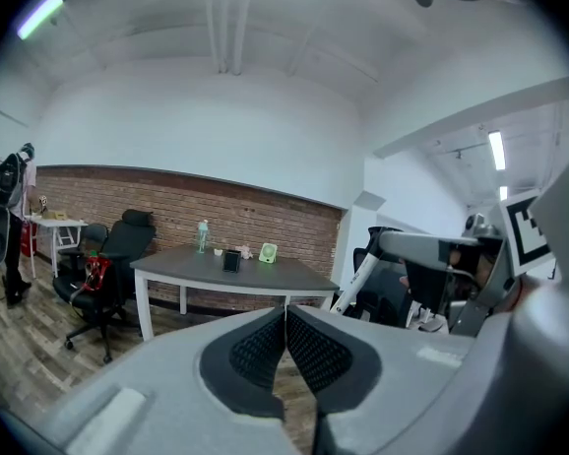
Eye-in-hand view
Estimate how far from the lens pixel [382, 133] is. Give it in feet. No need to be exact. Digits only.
5
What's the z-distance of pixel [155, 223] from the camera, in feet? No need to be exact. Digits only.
4
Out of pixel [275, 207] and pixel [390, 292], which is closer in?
pixel [390, 292]
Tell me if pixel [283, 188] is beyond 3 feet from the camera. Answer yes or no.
Yes
